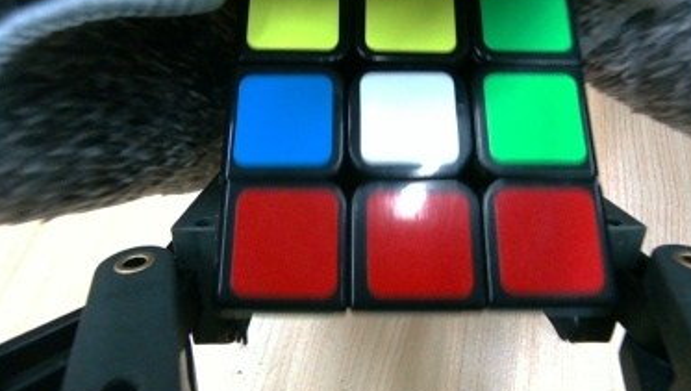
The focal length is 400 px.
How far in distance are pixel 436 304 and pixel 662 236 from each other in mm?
154

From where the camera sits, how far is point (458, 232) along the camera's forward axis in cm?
6.7

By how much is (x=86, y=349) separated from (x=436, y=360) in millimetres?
131

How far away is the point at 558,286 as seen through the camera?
66mm

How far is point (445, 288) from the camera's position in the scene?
0.065 meters

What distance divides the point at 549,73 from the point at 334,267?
0.053m

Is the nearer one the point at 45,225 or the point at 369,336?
the point at 369,336

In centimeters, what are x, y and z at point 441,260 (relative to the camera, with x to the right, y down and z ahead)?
(1.6, 1.1, 6.6)

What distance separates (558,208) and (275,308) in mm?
52

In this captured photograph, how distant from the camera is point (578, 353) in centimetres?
14.8

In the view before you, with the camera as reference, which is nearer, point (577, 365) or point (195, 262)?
point (195, 262)

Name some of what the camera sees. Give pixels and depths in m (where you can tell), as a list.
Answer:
- cube (412,139): 0.071 m
- grey cloth (86,110)

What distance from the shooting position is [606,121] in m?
0.195

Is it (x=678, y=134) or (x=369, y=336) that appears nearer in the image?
(x=369, y=336)

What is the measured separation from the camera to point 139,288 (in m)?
0.066

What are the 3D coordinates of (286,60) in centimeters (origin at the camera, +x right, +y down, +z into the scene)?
(-1.1, -2.5, 7.4)

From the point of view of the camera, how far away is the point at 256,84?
0.242 ft

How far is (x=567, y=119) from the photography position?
0.071 metres
